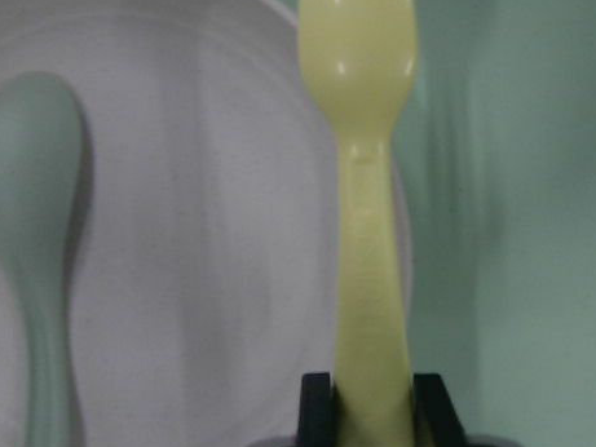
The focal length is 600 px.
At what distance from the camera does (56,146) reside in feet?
0.666

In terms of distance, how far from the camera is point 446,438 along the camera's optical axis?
12.4 cm

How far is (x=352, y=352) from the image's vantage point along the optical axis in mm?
146

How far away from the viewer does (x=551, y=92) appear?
0.186 metres

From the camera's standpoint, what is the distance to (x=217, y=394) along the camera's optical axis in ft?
0.703

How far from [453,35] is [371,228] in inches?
3.11

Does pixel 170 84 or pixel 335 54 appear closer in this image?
pixel 335 54

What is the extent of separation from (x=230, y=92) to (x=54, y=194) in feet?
0.226

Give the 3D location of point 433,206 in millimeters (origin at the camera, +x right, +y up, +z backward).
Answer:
(45, 6, -196)

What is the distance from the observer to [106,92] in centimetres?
20.2

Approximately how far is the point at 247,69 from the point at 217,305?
8.1cm

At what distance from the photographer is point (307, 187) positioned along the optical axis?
199mm

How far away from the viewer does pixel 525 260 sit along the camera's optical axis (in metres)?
0.195

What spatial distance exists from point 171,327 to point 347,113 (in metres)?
0.105

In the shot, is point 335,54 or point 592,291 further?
point 592,291

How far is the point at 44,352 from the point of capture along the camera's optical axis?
0.718 feet

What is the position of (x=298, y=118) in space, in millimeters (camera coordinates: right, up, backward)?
(0, 35, -196)

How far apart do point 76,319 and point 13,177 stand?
0.053 metres

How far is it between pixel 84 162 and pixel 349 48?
0.105 metres

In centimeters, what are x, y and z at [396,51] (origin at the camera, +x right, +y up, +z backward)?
(2.5, 4.4, -15.0)

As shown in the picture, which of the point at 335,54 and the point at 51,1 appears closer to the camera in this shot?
the point at 335,54
